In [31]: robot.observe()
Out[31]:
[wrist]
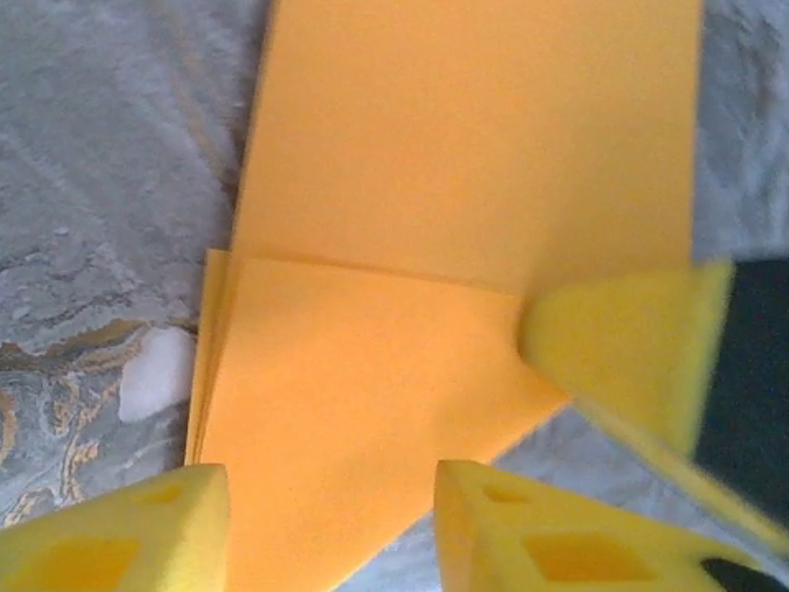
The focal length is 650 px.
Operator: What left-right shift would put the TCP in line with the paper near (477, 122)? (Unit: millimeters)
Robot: I'd say 32 millimeters right.
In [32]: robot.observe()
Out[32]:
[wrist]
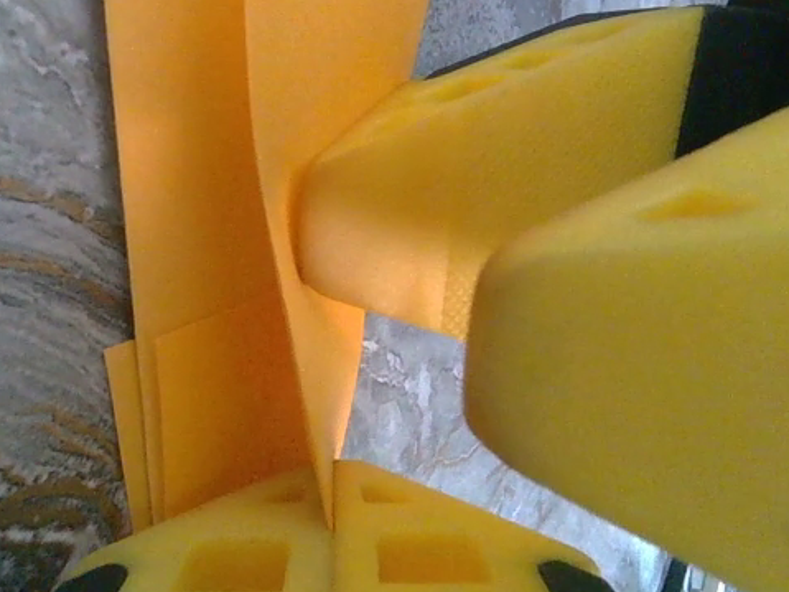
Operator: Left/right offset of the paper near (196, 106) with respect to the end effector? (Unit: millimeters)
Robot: My estimate is 16 millimeters left.
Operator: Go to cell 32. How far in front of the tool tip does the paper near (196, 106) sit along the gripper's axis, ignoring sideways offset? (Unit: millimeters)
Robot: Approximately 8 millimeters.
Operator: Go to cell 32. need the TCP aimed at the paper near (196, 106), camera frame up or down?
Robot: Up, as the camera sees it.
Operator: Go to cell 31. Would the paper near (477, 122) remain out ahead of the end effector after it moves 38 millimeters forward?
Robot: yes
